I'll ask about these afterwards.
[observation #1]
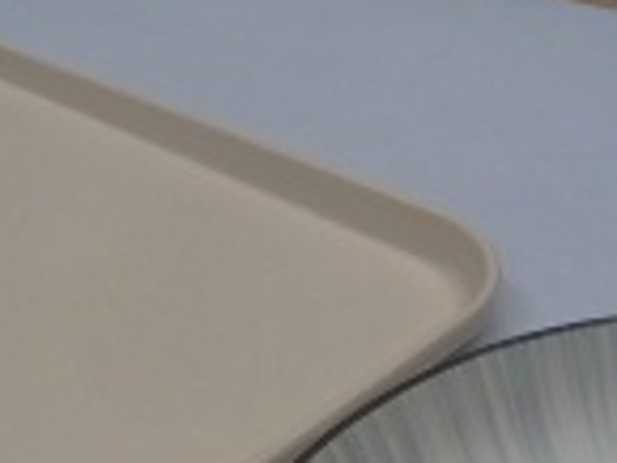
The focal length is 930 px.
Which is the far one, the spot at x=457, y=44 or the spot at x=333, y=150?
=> spot at x=457, y=44
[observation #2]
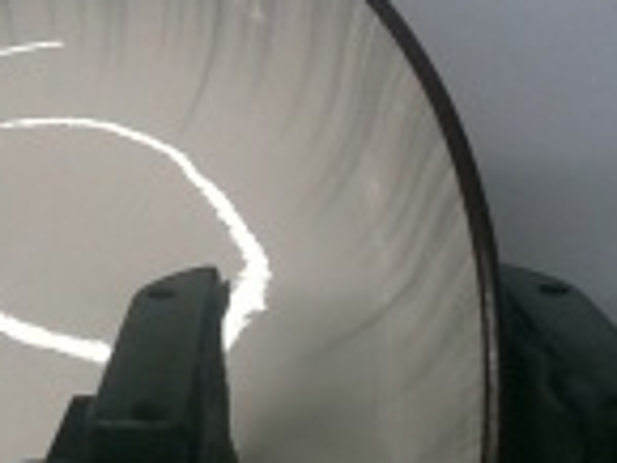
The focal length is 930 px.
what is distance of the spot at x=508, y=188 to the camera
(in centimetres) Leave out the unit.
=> 13.0
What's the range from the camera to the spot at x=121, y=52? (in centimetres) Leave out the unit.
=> 14.8
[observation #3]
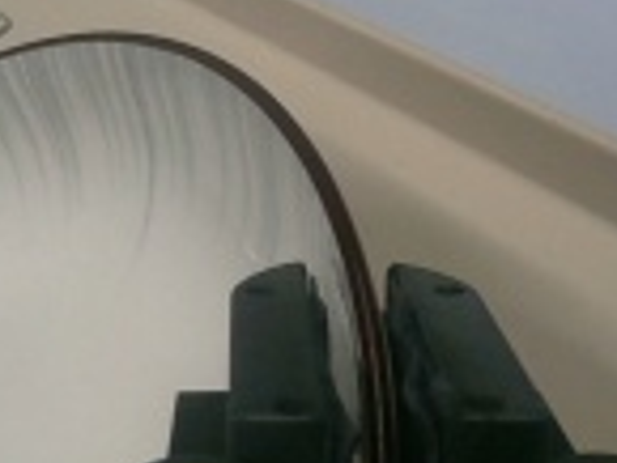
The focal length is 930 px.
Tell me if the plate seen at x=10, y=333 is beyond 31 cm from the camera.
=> no
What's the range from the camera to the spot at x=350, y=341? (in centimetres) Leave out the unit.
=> 9.2
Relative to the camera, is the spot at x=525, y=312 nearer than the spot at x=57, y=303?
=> yes
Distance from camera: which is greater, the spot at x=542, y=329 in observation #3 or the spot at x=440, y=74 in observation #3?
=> spot at x=440, y=74 in observation #3
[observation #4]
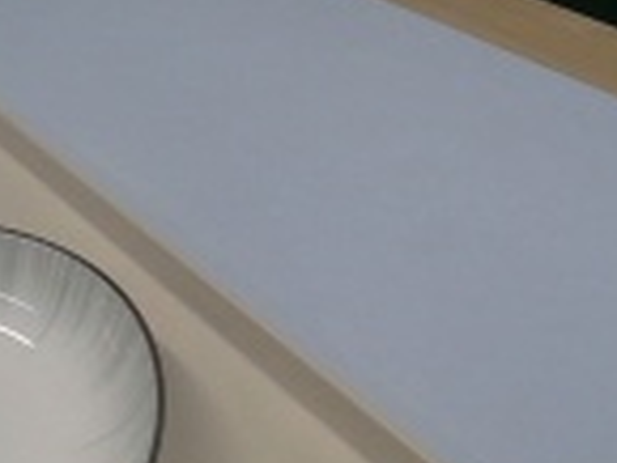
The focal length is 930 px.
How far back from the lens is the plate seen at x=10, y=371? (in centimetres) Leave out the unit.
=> 28.8
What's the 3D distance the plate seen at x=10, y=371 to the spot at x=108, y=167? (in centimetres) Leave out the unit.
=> 12.2
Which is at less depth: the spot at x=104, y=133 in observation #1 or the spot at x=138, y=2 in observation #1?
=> spot at x=104, y=133 in observation #1
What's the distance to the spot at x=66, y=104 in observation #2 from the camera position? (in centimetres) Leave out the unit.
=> 15.4
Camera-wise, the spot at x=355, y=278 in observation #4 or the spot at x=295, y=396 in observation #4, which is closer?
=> spot at x=295, y=396 in observation #4
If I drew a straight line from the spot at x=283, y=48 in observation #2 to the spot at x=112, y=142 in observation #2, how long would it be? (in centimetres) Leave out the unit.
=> 5.0
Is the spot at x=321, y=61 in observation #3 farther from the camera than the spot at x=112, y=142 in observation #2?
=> yes
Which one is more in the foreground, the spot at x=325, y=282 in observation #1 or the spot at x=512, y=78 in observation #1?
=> spot at x=325, y=282 in observation #1
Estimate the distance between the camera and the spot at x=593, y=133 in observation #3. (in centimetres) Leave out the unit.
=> 15.4
